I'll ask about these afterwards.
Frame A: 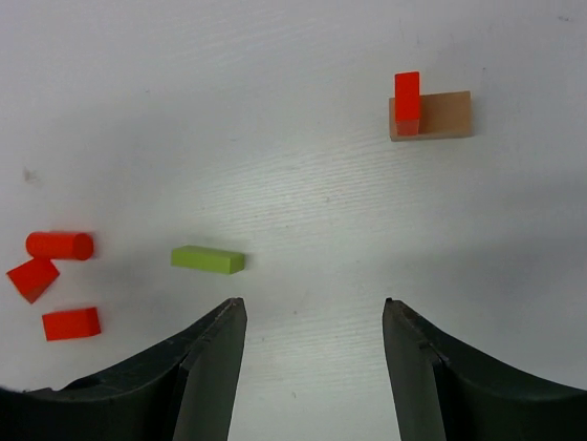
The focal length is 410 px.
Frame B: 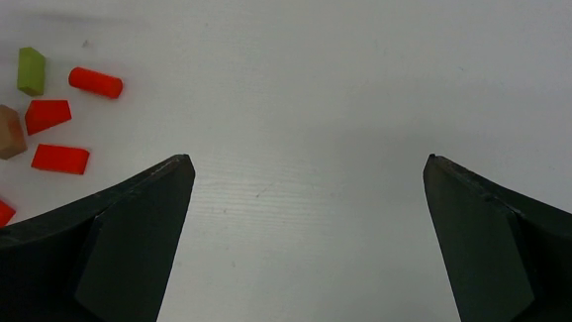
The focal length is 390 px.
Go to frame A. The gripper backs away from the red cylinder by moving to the right.
